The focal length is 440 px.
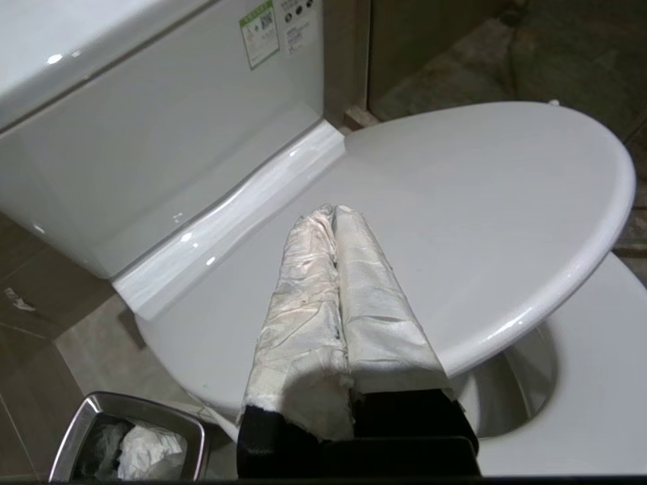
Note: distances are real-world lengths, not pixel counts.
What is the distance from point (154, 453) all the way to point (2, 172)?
0.560 metres

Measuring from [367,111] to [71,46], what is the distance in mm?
851

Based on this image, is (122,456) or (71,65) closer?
(71,65)

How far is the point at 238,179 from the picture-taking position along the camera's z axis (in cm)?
63.3

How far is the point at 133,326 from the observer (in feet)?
3.263

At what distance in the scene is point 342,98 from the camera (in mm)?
1087

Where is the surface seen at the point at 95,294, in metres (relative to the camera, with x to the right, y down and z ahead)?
(-0.535, 0.121, 0.974)

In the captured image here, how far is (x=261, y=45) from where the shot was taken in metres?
0.482

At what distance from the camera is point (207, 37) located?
42.3cm

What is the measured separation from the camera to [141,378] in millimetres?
946

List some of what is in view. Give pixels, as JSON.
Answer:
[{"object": "lid", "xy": [463, 203]}]

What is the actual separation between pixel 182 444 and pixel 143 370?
1.044 feet

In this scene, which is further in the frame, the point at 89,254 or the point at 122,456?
the point at 122,456

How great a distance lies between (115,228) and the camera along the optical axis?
51.6 centimetres

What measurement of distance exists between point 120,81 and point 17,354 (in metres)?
0.703

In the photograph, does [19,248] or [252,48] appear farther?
[19,248]

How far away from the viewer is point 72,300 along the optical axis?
934 millimetres

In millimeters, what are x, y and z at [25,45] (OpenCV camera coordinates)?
(-246, -163, 340)
